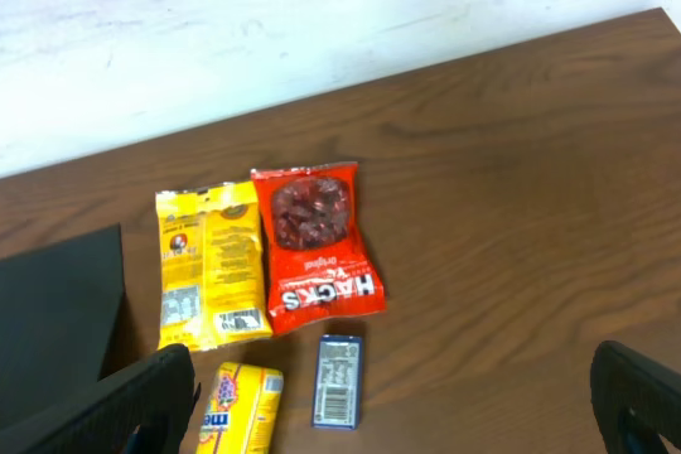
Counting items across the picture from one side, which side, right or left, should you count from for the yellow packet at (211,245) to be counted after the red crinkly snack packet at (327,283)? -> right
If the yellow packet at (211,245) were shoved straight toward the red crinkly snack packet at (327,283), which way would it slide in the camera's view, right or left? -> right
